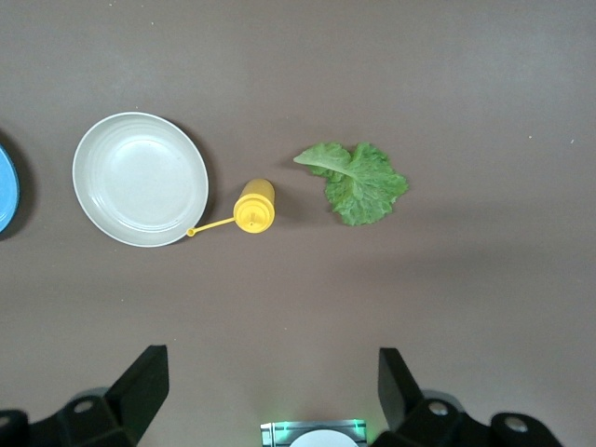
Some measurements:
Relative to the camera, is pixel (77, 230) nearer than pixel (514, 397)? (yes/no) yes
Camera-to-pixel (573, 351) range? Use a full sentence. The estimated depth of pixel (573, 351) from the camera is 63.4 cm.
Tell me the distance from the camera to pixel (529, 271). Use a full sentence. The camera is separated from pixel (529, 271) by 59.3 cm.
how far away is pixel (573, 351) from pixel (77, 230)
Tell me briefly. Straight-line distance, pixel (77, 230) to pixel (573, 351): 87.0 cm.
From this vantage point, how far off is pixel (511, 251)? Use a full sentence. The camera depth at pixel (511, 251) is 58.3 cm.
